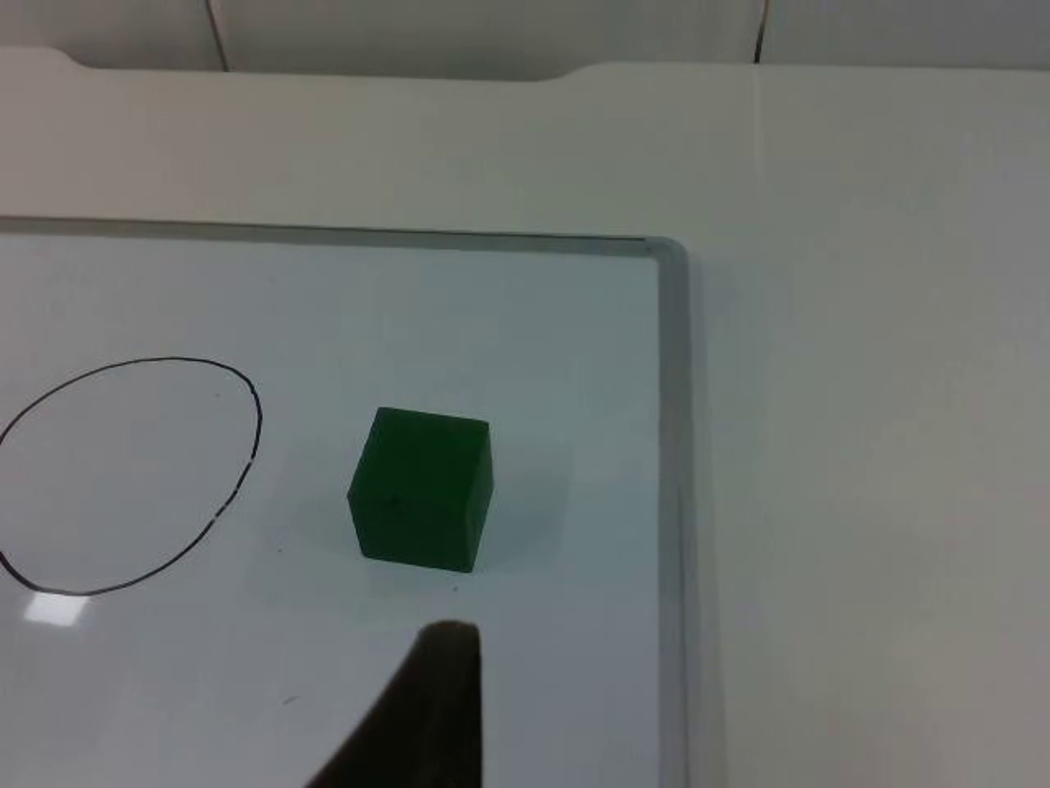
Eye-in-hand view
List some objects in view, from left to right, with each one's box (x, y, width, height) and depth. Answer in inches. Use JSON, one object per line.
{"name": "whiteboard", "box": [0, 231, 682, 557], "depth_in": 16.0}
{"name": "green cube", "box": [348, 407, 146, 166], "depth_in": 15.7}

